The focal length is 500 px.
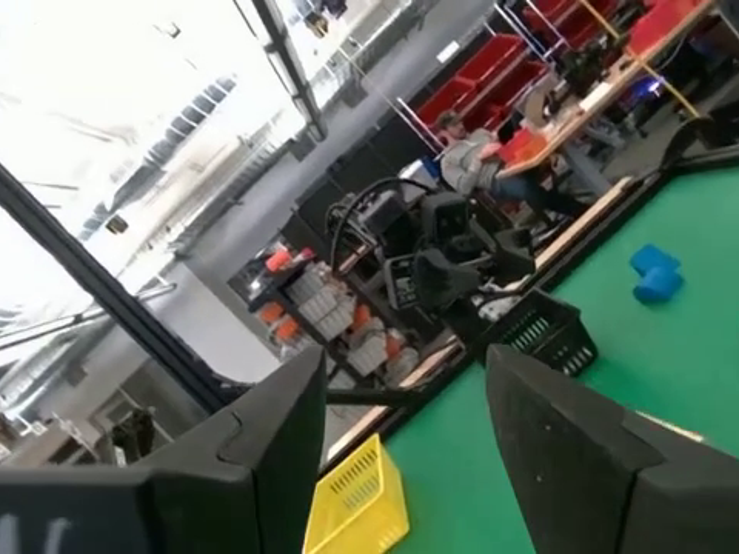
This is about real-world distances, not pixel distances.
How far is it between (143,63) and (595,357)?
3515 millimetres

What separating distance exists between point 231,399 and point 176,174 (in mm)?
3943

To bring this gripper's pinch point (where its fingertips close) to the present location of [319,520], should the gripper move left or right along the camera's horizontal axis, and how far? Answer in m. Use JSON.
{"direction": "left", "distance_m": 0.065}

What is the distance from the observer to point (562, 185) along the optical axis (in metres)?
3.249

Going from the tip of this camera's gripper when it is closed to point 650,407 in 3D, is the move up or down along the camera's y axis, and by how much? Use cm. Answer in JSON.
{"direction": "down", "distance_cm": 8.2}

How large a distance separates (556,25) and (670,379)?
12.466 ft

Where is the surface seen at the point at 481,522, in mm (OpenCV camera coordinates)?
(96, 213, 430)

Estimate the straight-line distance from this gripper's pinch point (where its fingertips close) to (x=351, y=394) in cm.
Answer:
64.4

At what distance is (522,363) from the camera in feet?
0.304

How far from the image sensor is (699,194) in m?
0.600

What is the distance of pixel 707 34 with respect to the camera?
330.6 cm

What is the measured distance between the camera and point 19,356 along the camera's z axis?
3975 mm

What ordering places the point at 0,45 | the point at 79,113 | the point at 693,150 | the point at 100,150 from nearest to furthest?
the point at 693,150 → the point at 0,45 → the point at 79,113 → the point at 100,150

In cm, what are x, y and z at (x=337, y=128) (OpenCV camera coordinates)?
(-27.9, -128.9, 431.7)

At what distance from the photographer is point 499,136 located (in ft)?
10.595

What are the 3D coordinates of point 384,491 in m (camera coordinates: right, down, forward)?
(0.014, 0.210, 0.485)

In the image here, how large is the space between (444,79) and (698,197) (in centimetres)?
366.1

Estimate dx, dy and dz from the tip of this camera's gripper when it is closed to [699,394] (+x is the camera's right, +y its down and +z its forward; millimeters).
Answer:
(229, 66, 251)

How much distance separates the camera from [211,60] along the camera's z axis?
354.1 cm

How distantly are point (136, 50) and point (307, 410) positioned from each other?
11.867 feet

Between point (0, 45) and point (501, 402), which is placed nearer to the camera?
point (501, 402)

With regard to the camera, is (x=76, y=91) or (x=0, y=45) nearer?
(x=0, y=45)

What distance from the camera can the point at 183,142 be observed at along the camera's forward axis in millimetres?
4054

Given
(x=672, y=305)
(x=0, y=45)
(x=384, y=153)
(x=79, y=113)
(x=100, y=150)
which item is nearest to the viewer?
(x=672, y=305)

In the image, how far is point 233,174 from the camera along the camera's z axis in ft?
14.116

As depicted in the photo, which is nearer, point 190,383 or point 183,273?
point 190,383

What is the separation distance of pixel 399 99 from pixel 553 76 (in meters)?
1.819
